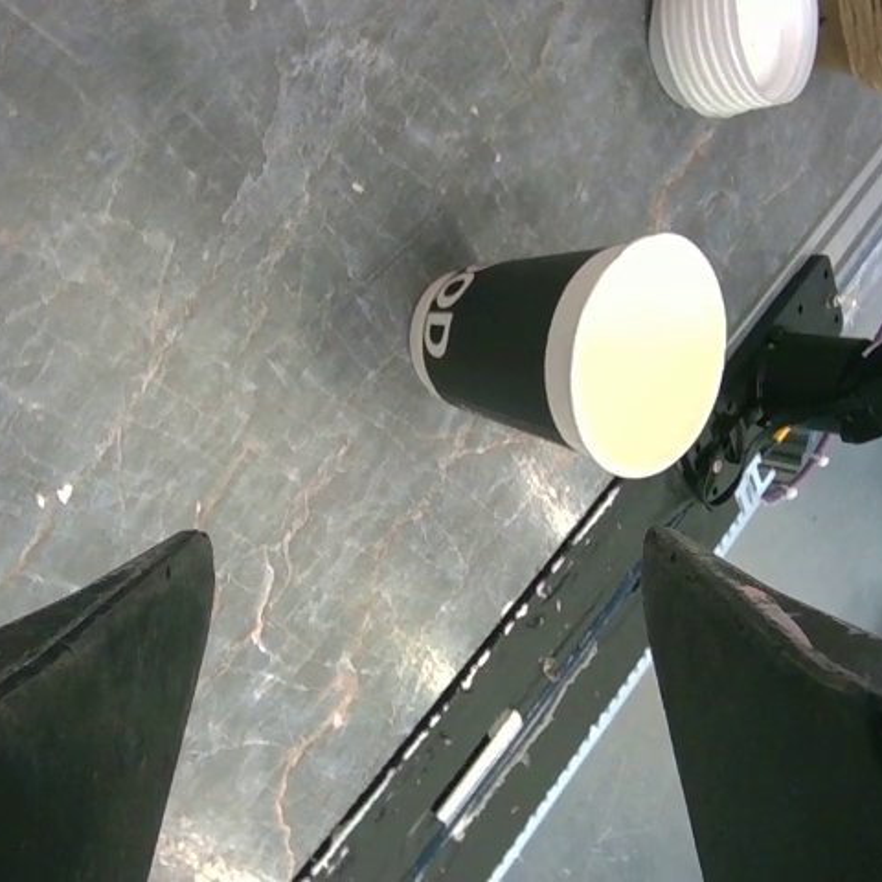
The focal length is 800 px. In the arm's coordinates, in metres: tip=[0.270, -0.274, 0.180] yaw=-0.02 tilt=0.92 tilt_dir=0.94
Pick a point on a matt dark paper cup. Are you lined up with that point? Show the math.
Matt dark paper cup: pixel (565, 340)
Going straight down, the gripper lands at: (133, 431)
Gap right in the image ~ 0.111 m
Gap up in the image ~ 0.032 m
Image right, in the arm's axes = (cos(yaw), sin(yaw)) = (cos(-0.02), sin(-0.02)) = (1.000, -0.020)
Image up, in the arm's axes = (-sin(yaw), cos(yaw)) = (0.020, 1.000)
Move = gap right * image right + gap up * image up = 0.111 * (1.000, -0.020) + 0.032 * (0.020, 1.000) = (0.112, 0.030) m
Target = tip + move = (0.270, -0.274) + (0.112, 0.030) = (0.382, -0.244) m
Length of the move = sqrt(0.112**2 + 0.030**2) = 0.116 m
Lined up (within 0.02 m)? 0.116 >= 0.02, so no
